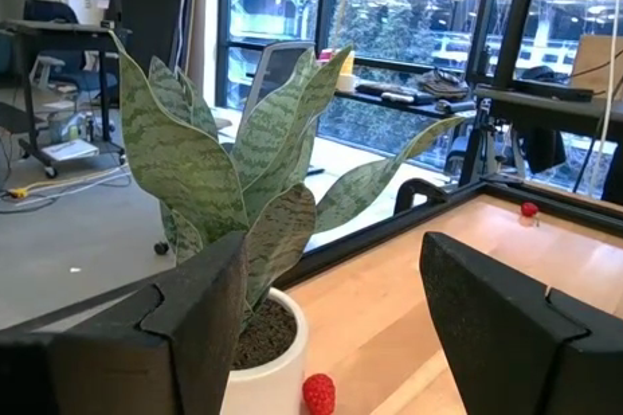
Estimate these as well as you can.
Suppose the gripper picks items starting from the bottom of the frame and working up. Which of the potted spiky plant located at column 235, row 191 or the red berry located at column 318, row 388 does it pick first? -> the red berry
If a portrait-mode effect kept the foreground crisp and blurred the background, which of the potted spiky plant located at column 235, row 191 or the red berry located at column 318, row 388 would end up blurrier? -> the red berry
